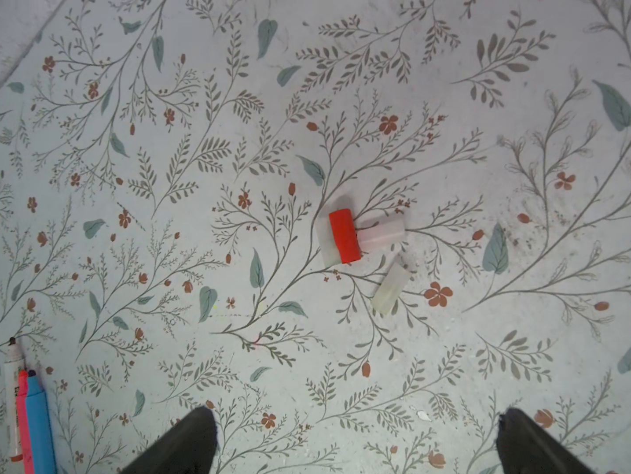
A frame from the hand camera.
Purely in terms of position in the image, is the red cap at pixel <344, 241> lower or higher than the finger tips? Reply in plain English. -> The red cap at pixel <344, 241> is higher in the image.
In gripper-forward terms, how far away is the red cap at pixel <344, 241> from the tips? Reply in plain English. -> 14.3 cm in the pointing direction.
